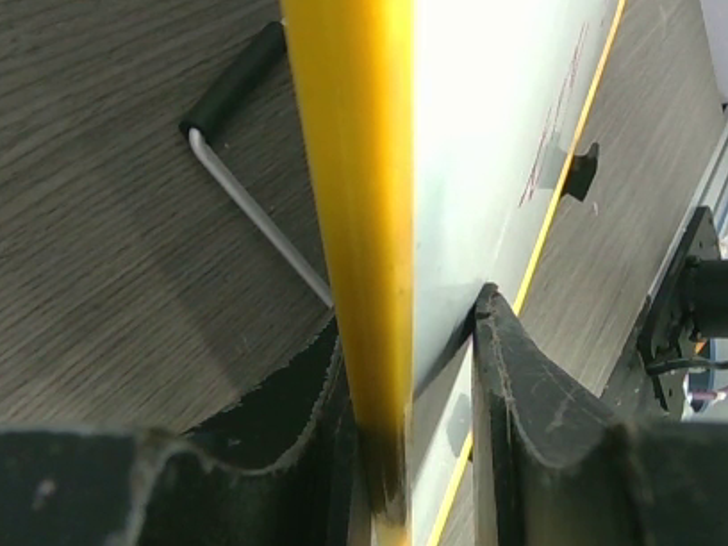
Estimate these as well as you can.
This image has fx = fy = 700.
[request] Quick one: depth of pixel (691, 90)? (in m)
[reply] 0.586 m.
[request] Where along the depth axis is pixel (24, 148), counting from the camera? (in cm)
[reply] 17.6 cm.
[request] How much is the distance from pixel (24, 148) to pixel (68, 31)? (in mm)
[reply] 33 mm.
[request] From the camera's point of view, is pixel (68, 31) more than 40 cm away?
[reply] No.
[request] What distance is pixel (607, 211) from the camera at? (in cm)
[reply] 44.2 cm.
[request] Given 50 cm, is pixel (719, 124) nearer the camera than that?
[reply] No.
